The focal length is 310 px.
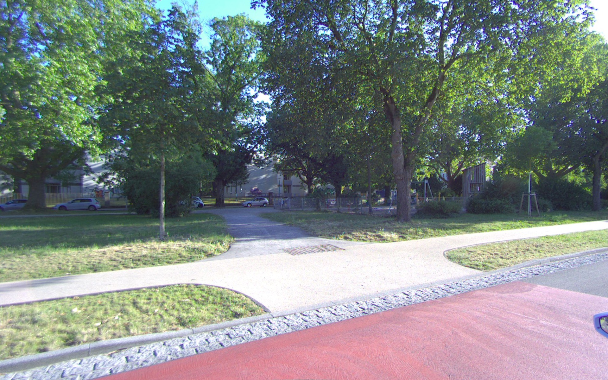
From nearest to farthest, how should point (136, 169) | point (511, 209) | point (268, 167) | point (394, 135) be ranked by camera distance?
point (394, 135) < point (136, 169) < point (511, 209) < point (268, 167)

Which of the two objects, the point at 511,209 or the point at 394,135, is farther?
the point at 511,209

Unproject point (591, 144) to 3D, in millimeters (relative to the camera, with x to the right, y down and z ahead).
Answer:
(19918, -3178, 21779)

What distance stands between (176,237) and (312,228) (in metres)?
4.73

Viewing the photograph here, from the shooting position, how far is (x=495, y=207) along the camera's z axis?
19.4 m

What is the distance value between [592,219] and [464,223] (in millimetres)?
8754

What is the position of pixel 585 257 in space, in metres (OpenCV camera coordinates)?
(7.10, 1.60, 7.91)

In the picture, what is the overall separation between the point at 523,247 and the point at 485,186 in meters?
13.1

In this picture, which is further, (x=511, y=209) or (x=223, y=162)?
(x=223, y=162)

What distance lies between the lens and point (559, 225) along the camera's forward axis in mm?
13587

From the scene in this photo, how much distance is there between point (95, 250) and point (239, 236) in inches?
152

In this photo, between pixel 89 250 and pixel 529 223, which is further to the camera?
pixel 529 223

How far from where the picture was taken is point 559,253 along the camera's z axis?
8235 mm

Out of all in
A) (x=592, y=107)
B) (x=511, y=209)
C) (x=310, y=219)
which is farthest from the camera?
(x=592, y=107)

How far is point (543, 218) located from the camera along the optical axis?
1617 cm

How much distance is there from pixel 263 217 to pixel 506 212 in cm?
1392

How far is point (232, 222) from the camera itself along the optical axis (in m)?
14.0

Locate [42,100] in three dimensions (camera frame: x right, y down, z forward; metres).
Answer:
(-16.47, -5.52, 19.50)

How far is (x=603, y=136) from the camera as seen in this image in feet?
73.4

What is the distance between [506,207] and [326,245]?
15965 millimetres

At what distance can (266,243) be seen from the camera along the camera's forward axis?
8.86 m

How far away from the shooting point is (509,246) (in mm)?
9023

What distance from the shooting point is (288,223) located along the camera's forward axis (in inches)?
521
